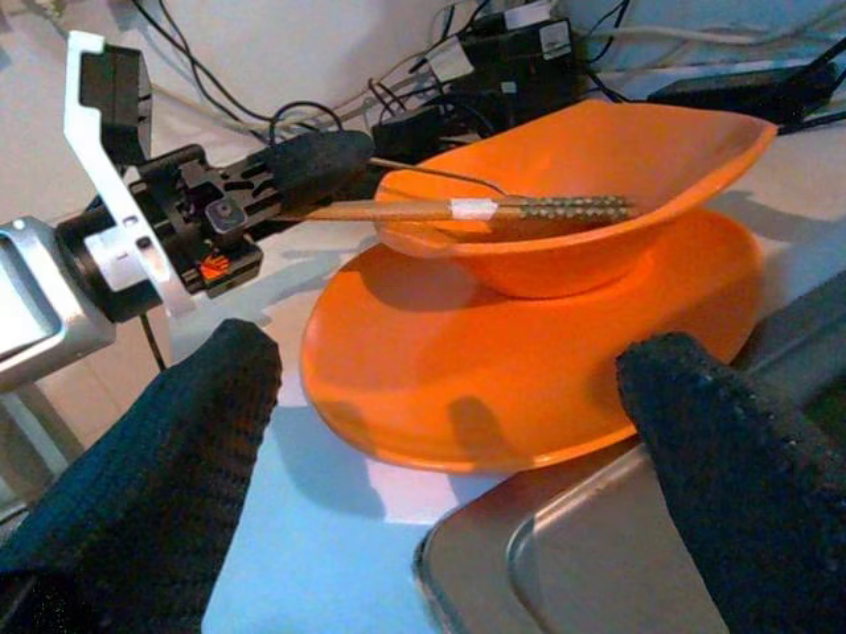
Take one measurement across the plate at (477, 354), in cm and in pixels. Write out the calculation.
True size ≈ 19.4 cm
Opposite edges: (303, 374), (754, 324)
Size in the image = √((754 − 303)² + (374 − 324)²) = 454 px
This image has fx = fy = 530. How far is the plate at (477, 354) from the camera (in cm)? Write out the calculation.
Distance = focal length × true size ÷ size in the image = 530 × 19.4 ÷ 454 = 22.6 cm
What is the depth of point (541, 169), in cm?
33.3
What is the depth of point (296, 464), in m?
0.226
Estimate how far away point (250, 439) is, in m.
0.086
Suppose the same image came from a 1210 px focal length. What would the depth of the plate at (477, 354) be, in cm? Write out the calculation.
Distance = focal length × true size ÷ size in the image = 1210 × 19.4 ÷ 454 = 51.7 cm
